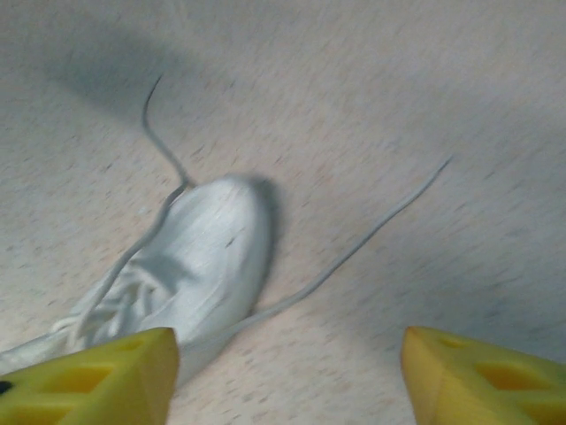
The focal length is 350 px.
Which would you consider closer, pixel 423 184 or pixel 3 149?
pixel 423 184

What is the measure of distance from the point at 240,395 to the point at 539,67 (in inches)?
13.90

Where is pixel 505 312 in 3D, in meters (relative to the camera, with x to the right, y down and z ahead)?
(0.137, 0.060, 0.213)

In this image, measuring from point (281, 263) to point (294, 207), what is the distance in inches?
1.81

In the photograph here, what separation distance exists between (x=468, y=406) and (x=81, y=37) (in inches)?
20.57

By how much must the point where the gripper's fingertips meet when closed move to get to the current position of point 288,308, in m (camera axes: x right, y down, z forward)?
(0.002, 0.028, 0.141)

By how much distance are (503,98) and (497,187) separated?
0.290ft

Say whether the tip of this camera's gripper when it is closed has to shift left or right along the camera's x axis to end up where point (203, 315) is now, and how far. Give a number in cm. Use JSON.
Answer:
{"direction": "left", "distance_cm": 5.0}

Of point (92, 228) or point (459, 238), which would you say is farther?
point (92, 228)

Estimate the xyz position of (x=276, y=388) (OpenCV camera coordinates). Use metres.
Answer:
(-0.005, 0.106, 0.213)

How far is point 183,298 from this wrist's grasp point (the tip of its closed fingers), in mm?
136

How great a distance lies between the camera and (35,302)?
0.867 feet

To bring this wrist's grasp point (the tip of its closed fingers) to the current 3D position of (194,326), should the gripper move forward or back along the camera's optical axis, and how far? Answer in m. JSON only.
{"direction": "forward", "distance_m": 0.116}

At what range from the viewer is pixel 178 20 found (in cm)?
40.6

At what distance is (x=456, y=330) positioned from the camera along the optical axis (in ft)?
0.696

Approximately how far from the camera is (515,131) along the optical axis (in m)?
0.270

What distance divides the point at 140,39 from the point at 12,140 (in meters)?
0.176

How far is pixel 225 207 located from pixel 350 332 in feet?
0.389

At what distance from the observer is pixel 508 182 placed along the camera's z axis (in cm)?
25.1

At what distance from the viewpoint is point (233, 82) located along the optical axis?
0.343 m

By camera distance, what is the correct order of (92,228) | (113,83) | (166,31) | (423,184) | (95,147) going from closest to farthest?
1. (423,184)
2. (92,228)
3. (95,147)
4. (113,83)
5. (166,31)

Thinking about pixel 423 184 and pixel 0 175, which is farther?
pixel 0 175

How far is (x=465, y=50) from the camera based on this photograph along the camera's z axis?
31.7 cm

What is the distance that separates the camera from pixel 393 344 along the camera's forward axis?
8.42 inches

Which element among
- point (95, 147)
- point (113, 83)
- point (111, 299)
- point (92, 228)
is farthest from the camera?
point (113, 83)

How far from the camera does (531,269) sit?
0.728ft

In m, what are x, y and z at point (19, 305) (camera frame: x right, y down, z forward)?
(-0.205, 0.069, 0.265)
